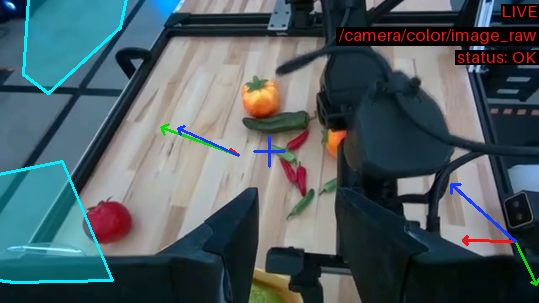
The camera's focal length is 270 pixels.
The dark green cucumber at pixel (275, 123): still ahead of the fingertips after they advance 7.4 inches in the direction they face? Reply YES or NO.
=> YES
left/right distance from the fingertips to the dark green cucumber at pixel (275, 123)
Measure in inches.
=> left by 0.2
